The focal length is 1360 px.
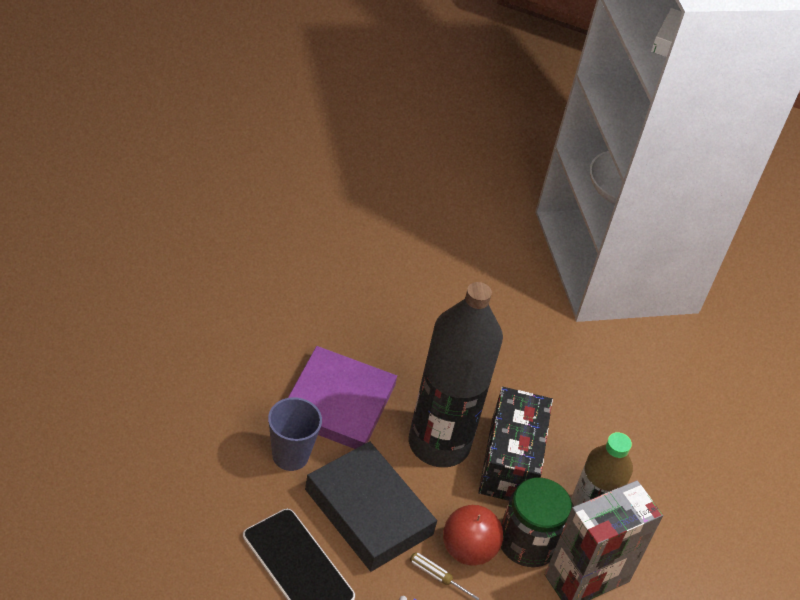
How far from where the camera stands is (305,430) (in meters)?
1.817

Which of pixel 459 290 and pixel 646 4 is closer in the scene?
pixel 646 4

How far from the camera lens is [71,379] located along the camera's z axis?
6.112 ft

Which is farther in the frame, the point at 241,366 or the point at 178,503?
the point at 241,366

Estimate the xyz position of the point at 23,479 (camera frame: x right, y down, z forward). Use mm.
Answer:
(-485, 231, 1747)

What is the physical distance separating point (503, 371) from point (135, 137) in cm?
72.4

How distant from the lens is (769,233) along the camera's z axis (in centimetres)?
225.4

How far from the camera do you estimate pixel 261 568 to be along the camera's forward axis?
5.599ft

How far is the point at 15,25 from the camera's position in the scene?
2352 mm

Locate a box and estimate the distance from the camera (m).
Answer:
[344, 395], 1.879 m

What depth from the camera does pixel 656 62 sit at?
1802 millimetres

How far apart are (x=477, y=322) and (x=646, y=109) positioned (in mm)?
502

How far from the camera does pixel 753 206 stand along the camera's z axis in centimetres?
229.4

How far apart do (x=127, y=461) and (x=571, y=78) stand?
3.720 feet

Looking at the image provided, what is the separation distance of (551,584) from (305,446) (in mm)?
364

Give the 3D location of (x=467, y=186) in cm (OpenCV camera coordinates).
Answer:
(11.1, -18.7, 223.2)

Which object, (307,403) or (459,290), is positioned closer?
(307,403)

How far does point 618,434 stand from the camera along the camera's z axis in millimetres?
1720

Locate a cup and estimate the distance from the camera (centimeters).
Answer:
[294, 426], 182.0 centimeters
